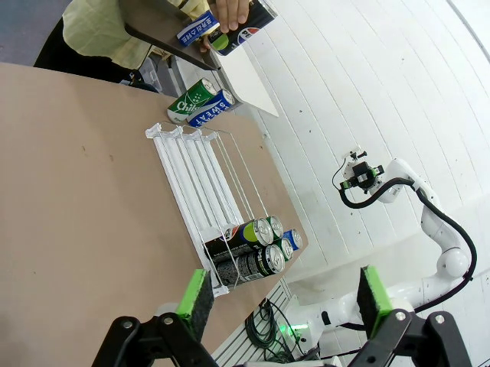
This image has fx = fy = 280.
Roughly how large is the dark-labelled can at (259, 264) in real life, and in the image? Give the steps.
Actual span ≈ 13.2 cm
Edge pixels: (221, 278), (283, 256)
Span in pixels = √((283 − 221)² + (278 − 256)²) = 66 px
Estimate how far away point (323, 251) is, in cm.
197.6
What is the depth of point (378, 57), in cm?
167.7
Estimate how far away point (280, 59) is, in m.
2.010
